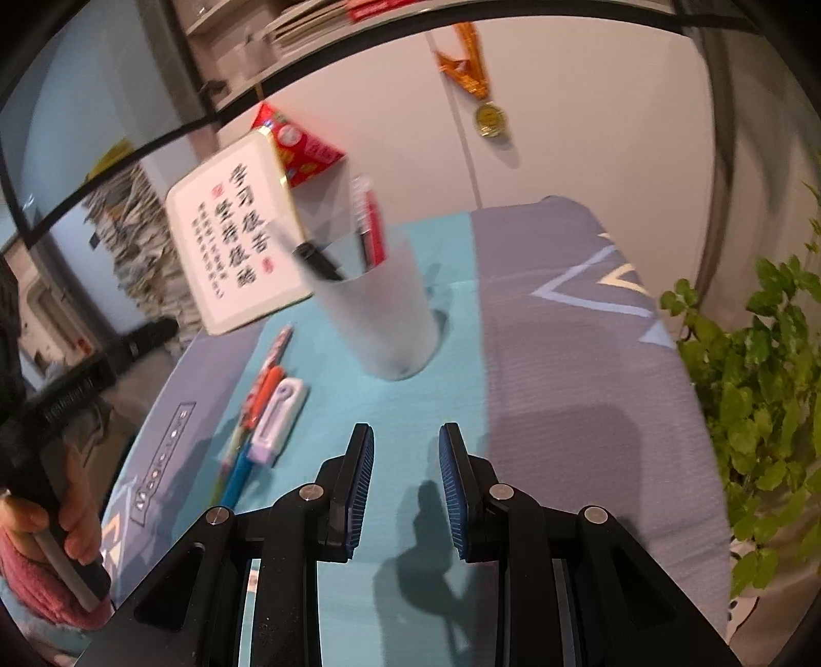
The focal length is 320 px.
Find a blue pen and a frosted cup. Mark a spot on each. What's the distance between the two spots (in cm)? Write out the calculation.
Blue pen: pixel (243, 466), depth ~ 21.7 cm
Frosted cup: pixel (380, 313), depth ~ 19.7 cm
Offset in the image plane ~ 16.3 cm
Depth offset = 21.7 - 19.7 = 2.0 cm
Distance = sqrt(offset in the image plane**2 + depth offset**2) = sqrt(16.3**2 + 2.0**2) = 16.4 cm
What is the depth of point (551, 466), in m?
0.159
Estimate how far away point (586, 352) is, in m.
0.203
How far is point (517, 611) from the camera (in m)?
0.040
